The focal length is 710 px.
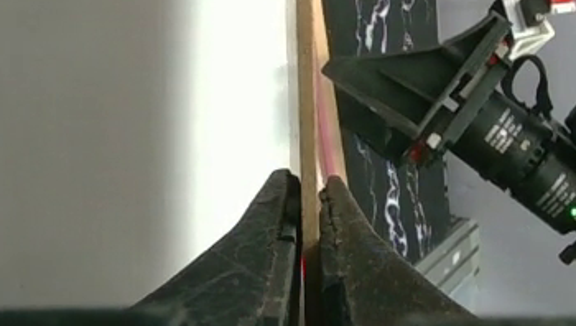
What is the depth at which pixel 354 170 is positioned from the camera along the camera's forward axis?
2.046 feet

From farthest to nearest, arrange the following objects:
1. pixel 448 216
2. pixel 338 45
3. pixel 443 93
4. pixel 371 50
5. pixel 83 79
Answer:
pixel 448 216 > pixel 371 50 > pixel 338 45 > pixel 443 93 > pixel 83 79

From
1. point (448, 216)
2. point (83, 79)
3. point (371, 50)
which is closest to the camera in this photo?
point (83, 79)

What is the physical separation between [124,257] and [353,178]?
0.275 m

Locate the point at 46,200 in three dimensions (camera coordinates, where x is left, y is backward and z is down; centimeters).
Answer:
(12.1, -36.7, 1.8)

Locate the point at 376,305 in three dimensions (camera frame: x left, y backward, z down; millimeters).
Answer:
(-10, -80, 16)

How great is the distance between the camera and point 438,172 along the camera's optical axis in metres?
0.776

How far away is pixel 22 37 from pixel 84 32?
29 mm

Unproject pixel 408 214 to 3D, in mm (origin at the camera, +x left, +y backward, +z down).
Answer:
(-123, -721, 51)

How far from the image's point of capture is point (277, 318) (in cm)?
7.9

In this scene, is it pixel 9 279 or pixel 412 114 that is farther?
pixel 412 114

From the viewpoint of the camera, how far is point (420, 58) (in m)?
0.474

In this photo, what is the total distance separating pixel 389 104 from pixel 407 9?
235 mm

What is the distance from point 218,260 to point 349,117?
47.2cm

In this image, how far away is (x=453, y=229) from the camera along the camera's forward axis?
2.689 feet

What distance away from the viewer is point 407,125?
46.0 cm

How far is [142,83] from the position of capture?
0.372 metres

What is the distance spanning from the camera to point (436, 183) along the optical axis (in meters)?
0.771

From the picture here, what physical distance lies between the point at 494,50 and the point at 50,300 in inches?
12.16

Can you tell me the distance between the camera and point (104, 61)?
0.362 m

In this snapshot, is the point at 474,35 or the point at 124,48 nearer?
the point at 124,48

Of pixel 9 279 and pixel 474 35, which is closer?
pixel 9 279

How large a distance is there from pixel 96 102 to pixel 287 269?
29.0cm
